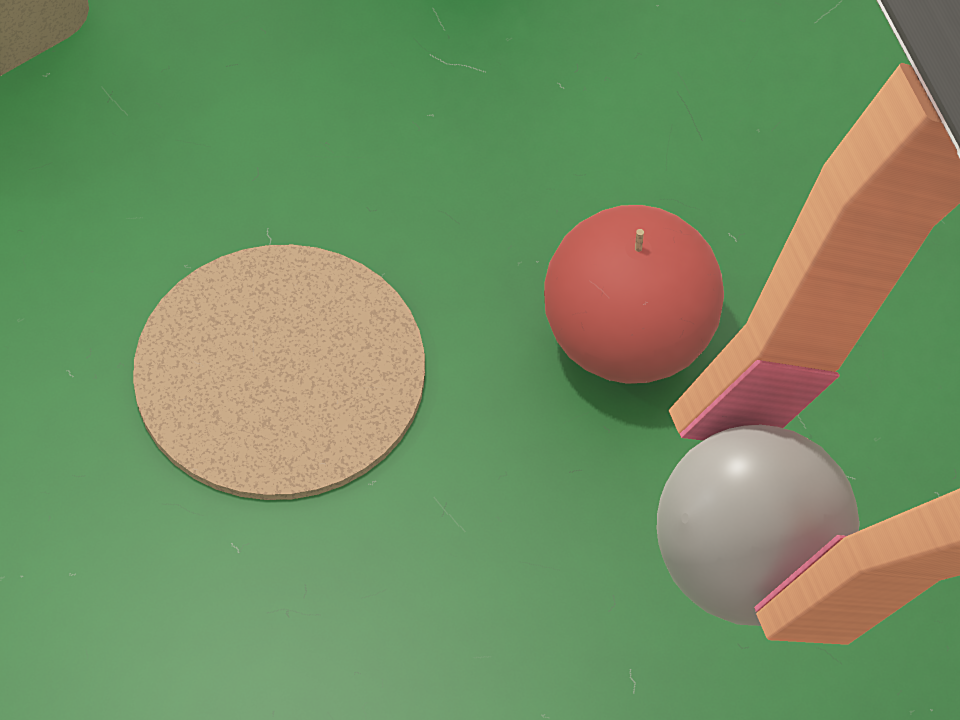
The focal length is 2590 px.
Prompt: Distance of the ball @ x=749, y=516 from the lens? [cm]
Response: 49.3 cm

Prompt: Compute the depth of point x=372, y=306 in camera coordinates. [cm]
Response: 92.4 cm

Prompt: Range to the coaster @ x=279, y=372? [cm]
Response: 91.0 cm

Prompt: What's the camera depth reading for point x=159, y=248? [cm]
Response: 94.1 cm

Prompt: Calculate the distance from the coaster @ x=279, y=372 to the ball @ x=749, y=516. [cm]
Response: 43.5 cm

